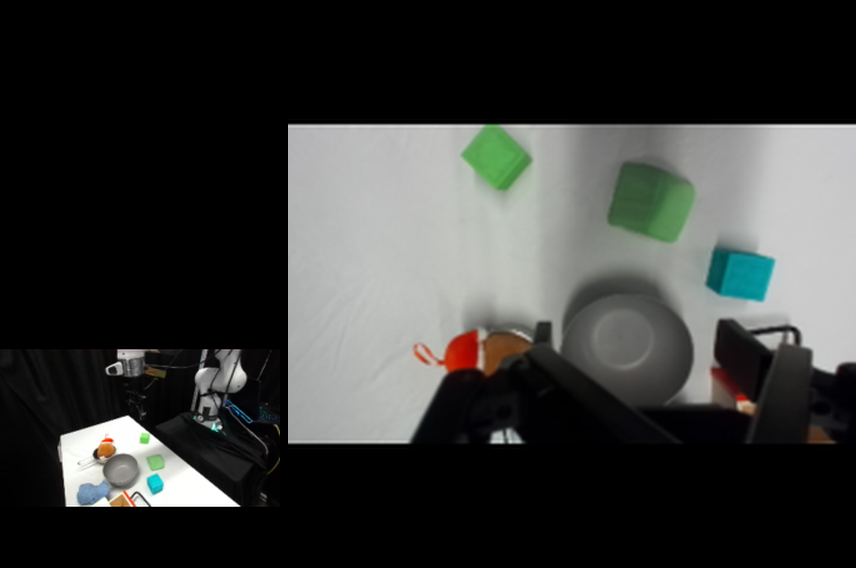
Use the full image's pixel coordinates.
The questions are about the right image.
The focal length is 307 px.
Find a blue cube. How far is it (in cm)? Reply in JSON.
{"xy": [740, 272], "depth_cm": 38.0}
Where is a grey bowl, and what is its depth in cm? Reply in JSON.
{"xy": [628, 345], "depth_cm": 45.2}
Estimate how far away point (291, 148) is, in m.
0.416
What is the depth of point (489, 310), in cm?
45.7
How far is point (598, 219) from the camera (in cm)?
42.1
